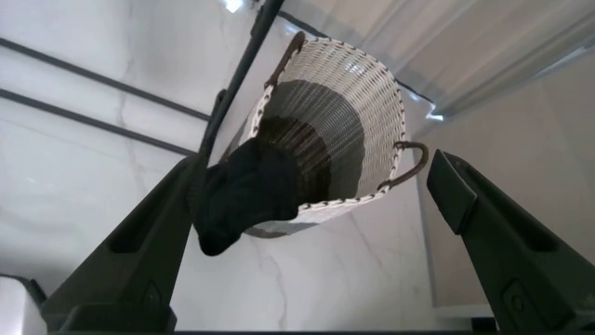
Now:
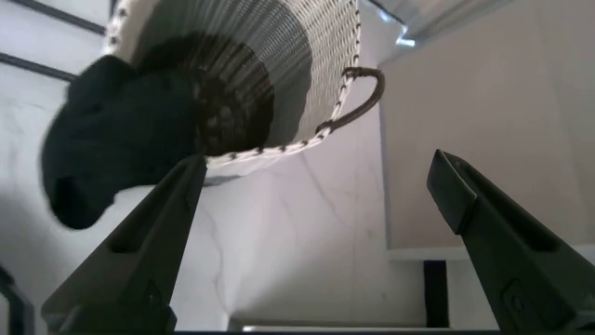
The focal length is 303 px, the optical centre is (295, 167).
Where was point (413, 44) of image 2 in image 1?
[441, 118]
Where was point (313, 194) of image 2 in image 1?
[362, 249]
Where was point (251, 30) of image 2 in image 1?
[314, 114]
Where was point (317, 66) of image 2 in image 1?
[369, 140]
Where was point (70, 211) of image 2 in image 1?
[214, 239]
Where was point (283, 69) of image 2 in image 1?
[338, 142]
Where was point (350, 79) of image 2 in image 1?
[400, 150]
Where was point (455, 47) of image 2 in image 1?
[480, 122]
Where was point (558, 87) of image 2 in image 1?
[577, 154]
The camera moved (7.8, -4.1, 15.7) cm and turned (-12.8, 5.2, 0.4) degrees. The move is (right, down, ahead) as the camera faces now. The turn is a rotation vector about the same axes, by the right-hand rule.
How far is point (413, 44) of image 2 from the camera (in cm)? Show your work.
In image 1: (441, 118)
Lens distortion: small
Corrected for the turn = (441, 118) rotated by (12.8, -5.2, -0.4) degrees = (416, 47)
Parallax in x = 416 − 413 = 3 px, too small to triangulate
Estimated depth ≈ 145.1 cm
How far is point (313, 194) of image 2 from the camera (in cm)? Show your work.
In image 1: (362, 249)
Lens distortion: small
Corrected for the turn = (362, 249) rotated by (12.8, -5.2, -0.4) degrees = (332, 178)
Parallax in x = 332 − 313 = 19 px
Pixels from centre = 332 − 295 = 37 px
Depth = (focal length × move right − pixels from centre × move ahead) / parallax = (303 × 7.8 − 37 × 15.7) / 19 = (2363.4 − 580.9) / 19 = 1782.5 / 19 = 93.8 cm
